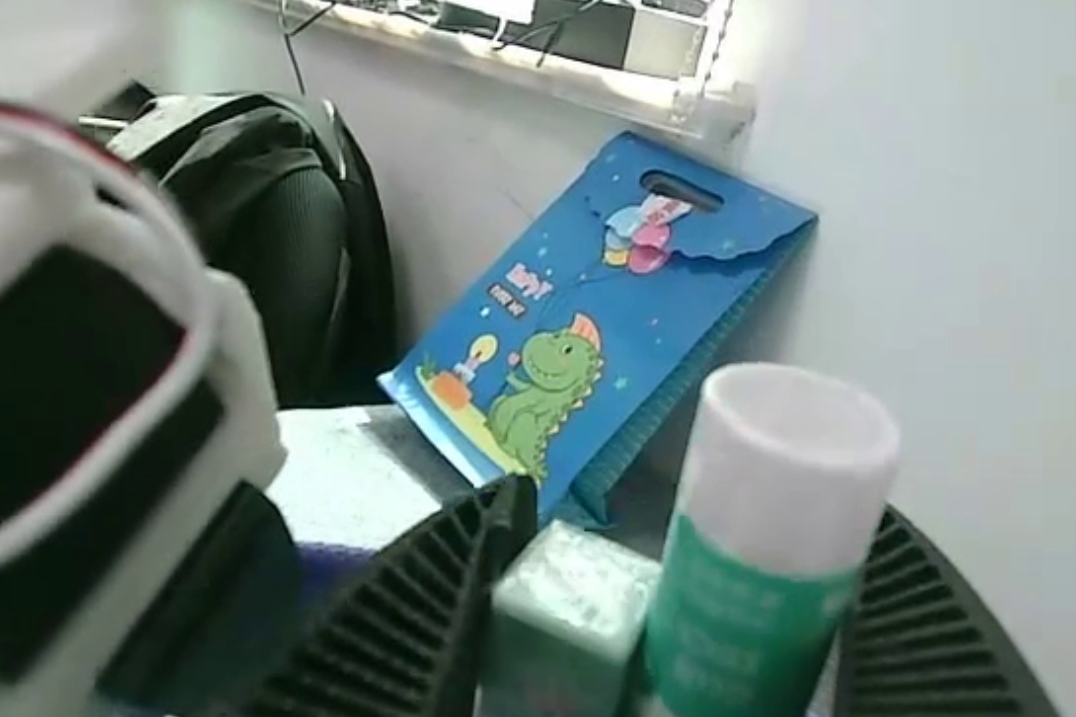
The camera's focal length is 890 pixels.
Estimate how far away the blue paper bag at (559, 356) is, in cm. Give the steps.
Real size ~ 26.6 cm
Edges: (472, 480), (699, 162)
Size in pixels = sqrt((699 - 472)**2 + (480 - 162)**2) = 391 px
Depth = focal length * real size / size in pixels = 890 * 26.6 / 391 = 60.5 cm
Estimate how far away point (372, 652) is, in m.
0.089
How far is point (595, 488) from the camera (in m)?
0.539
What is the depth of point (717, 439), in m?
0.090
